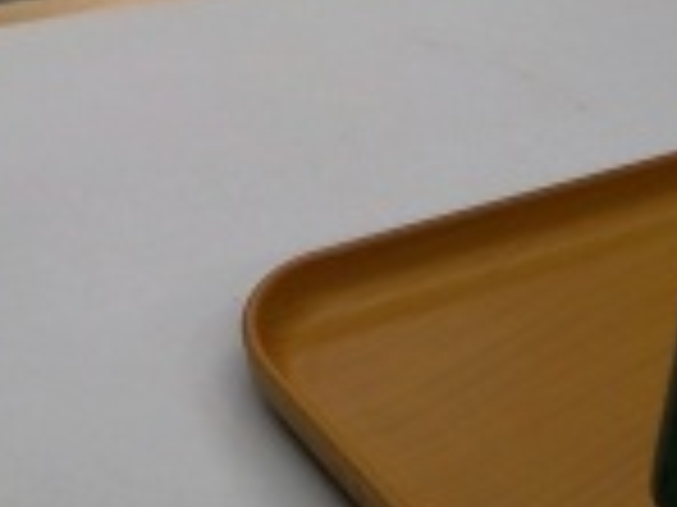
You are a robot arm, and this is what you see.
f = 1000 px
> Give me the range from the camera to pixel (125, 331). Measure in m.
0.226 m
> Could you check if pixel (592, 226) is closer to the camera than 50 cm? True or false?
True
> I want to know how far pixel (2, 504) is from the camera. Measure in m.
0.176 m
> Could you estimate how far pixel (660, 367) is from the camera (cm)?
23.1 cm
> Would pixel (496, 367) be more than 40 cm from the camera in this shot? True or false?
False
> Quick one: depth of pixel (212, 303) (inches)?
9.4 in
